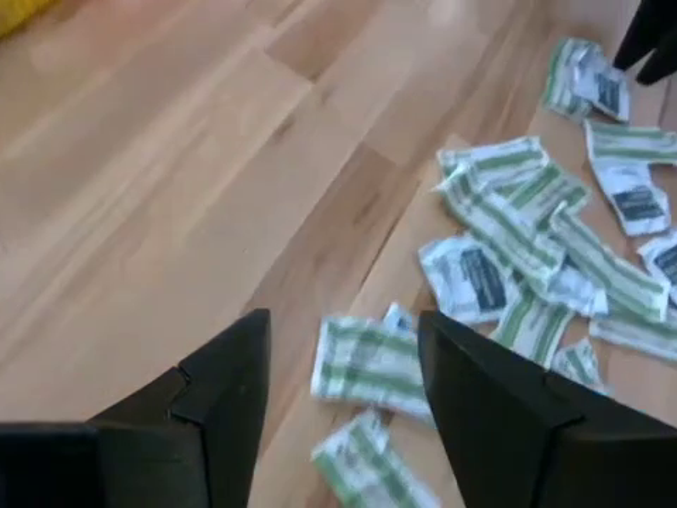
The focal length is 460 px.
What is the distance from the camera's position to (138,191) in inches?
8.76

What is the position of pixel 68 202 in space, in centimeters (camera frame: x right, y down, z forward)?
(-13.0, -2.5, 20.9)

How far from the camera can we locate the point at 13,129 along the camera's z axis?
21.5cm

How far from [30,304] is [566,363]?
267 mm

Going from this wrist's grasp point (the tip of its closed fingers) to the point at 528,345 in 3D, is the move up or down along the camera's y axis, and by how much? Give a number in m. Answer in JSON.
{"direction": "down", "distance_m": 0.027}

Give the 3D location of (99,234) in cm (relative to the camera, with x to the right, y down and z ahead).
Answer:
(-11.4, -0.9, 20.8)

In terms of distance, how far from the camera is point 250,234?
23.1 centimetres

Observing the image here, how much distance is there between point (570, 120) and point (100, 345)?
338 mm

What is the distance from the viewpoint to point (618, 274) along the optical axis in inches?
11.43

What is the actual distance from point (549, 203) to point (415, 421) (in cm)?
16.4

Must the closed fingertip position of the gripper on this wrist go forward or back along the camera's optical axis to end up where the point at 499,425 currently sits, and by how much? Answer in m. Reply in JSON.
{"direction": "back", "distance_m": 0.039}

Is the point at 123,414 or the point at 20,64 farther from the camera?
the point at 20,64

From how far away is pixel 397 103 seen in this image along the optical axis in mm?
299

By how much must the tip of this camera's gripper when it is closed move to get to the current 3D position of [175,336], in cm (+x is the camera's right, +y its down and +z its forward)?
(-7.5, 1.7, 9.1)

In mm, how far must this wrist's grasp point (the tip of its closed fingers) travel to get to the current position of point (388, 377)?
116

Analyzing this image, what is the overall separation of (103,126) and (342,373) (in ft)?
0.576

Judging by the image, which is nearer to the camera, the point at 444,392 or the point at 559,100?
the point at 444,392

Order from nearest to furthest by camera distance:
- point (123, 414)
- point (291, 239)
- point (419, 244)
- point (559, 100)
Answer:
point (123, 414) → point (291, 239) → point (419, 244) → point (559, 100)

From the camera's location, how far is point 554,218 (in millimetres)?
289

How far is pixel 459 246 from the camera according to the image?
0.864ft

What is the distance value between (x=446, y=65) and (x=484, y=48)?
0.142 ft

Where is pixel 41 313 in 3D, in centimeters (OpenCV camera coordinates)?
(-12.9, 2.6, 18.7)

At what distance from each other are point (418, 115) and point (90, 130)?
0.641ft

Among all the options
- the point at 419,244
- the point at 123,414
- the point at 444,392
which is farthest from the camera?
the point at 419,244

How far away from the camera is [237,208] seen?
0.235 m

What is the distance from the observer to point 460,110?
314mm

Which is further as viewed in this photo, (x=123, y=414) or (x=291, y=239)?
(x=291, y=239)
